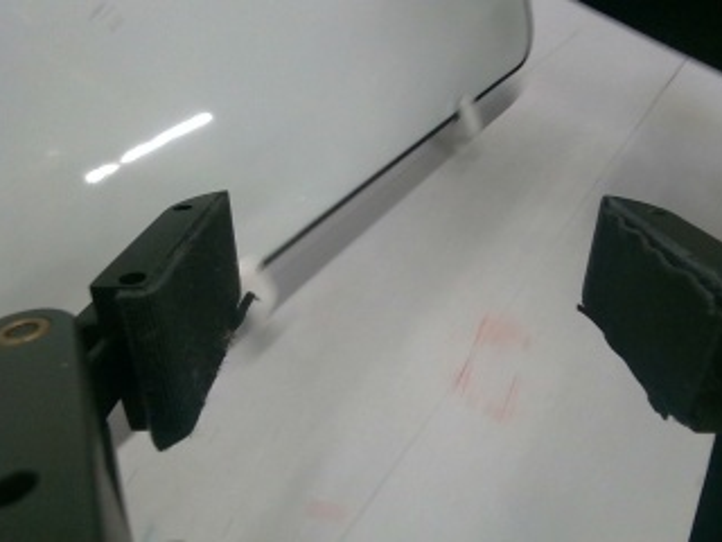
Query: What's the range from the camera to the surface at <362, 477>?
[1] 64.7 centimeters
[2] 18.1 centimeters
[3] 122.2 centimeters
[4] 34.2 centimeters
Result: 2
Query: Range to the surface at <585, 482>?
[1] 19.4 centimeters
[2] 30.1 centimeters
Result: 1
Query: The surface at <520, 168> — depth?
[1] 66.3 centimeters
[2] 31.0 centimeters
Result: 2
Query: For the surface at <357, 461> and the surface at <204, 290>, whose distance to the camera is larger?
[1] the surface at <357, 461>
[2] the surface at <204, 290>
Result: 1
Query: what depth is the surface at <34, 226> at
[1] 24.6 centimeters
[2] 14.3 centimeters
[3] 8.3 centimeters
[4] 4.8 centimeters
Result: 2
